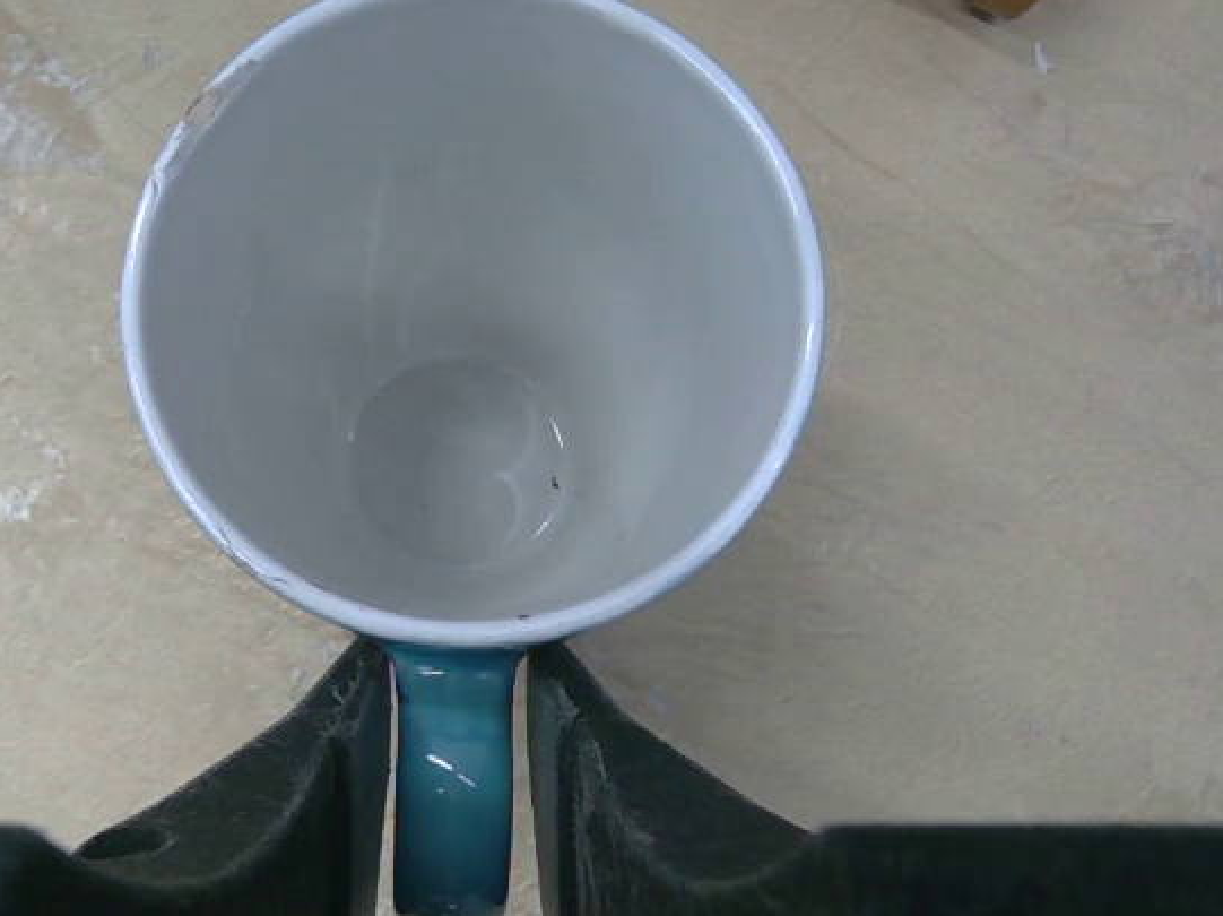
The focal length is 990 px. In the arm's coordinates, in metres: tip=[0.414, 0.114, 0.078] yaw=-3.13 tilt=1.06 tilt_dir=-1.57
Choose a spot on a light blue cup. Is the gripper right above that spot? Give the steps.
Light blue cup: at (473, 270)
Where the gripper would land: (457, 656)
Error right in the picture ≈ 0.003 m
Error up in the picture ≈ 0.069 m
Picture right, in the arm's axes = (cos(yaw), sin(yaw)) = (cos(-3.13), sin(-3.13)) = (-1.000, -0.012)
Picture up, in the arm's axes = (-sin(yaw), cos(yaw)) = (0.012, -1.000)
Move = error right * picture right + error up * picture up = 0.003 * (-1.000, -0.012) + 0.069 * (0.012, -1.000) = (-0.002, -0.069) m
New position = tip + move = (0.414, 0.114) + (-0.002, -0.069) = (0.412, 0.045) m
Length of the move = sqrt((-0.002)^2 + (-0.069)^2) = 0.069 m
Lined up (within 0.02 m)? 0.069 >= 0.02, so no
